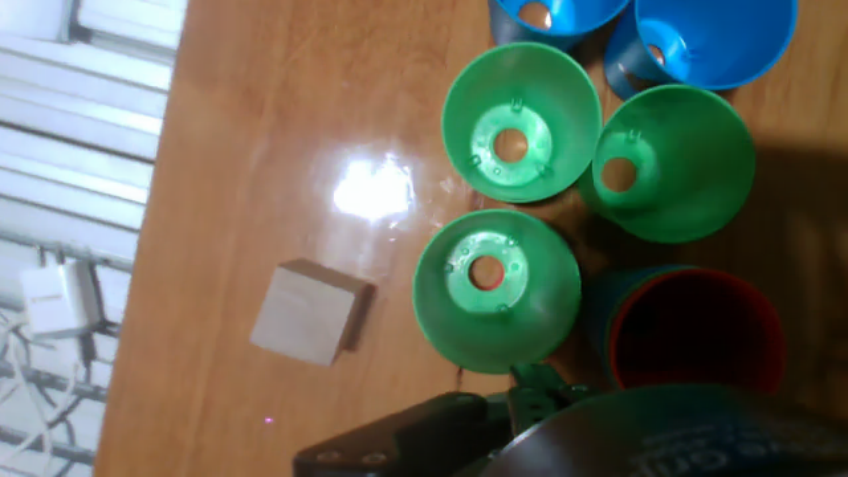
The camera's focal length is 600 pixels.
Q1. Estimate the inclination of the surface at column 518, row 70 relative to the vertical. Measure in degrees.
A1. roughly 7°

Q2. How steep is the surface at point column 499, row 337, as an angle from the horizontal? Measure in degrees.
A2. roughly 81°

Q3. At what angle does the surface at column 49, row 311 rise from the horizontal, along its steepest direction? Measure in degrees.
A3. roughly 7°

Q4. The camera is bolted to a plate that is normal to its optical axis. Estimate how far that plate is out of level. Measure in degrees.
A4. roughly 4°

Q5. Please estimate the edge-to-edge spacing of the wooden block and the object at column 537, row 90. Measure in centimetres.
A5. roughly 8.8 cm

